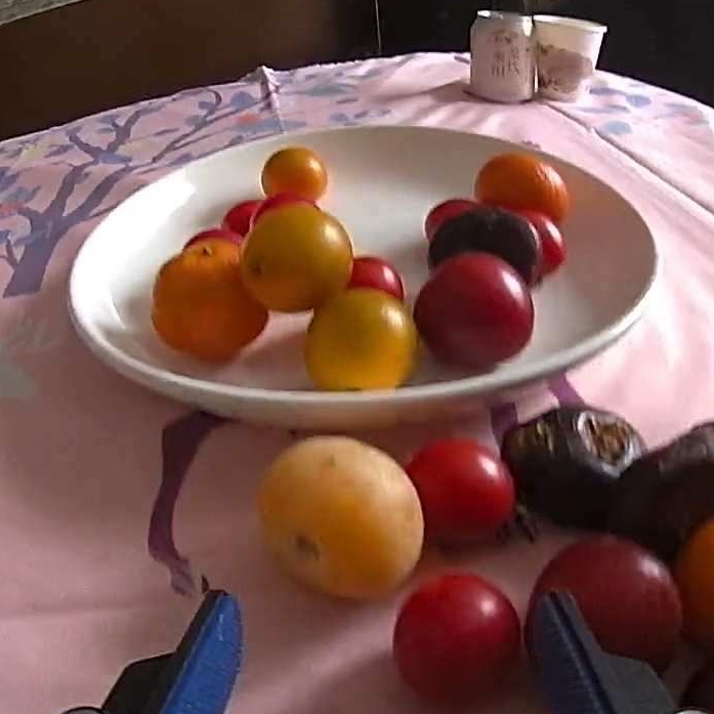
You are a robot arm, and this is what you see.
<question>If the paper cup at [569, 44] had been mistakenly moved to exactly where the red tomato at [455, 649] is, which way would it need to go back in the image, right or left?</question>
<answer>Right.</answer>
<question>Which horizontal direction in the image must a gripper holding the pale yellow fruit at [341, 515] go to deliver it to the paper cup at [569, 44], left or right?</question>
<answer>Right.</answer>
<question>Suppose the pale yellow fruit at [341, 515] stays put and the red tomato at [455, 649] gets nudged away from it. Seen from the camera, does the red tomato at [455, 649] slide right or left?</question>
<answer>Right.</answer>
